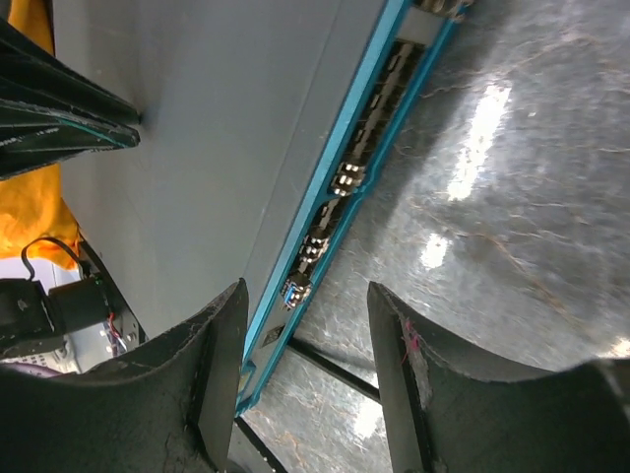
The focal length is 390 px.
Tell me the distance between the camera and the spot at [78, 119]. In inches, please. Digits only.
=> 7.8
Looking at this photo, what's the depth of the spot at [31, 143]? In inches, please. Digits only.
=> 8.1
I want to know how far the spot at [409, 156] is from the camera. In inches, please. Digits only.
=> 6.7
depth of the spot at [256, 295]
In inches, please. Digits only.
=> 7.6
